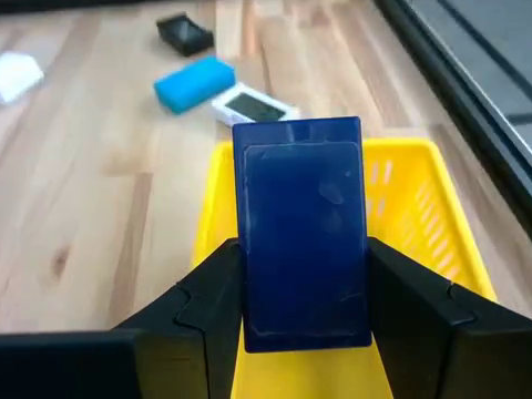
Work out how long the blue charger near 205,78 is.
about 6.8 centimetres

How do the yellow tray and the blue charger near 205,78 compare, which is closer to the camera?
the yellow tray

